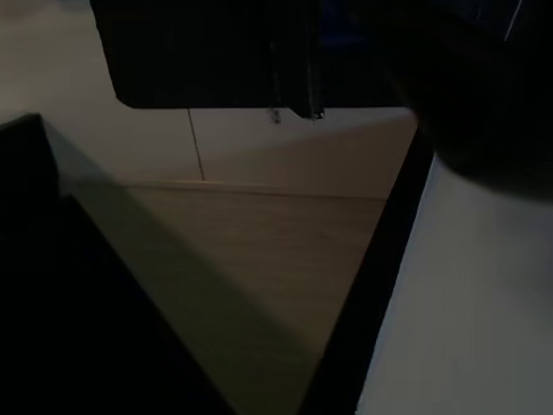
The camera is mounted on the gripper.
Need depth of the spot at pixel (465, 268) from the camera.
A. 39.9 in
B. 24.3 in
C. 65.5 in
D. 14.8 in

D. 14.8 in

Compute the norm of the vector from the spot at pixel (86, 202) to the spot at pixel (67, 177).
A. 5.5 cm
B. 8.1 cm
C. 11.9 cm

A. 5.5 cm

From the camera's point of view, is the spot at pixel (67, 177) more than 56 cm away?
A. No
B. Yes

B. Yes

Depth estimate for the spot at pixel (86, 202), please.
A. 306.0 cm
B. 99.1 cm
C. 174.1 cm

B. 99.1 cm

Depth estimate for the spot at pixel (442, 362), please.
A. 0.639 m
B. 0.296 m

B. 0.296 m

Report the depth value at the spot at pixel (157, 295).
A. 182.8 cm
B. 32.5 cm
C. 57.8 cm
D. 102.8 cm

D. 102.8 cm

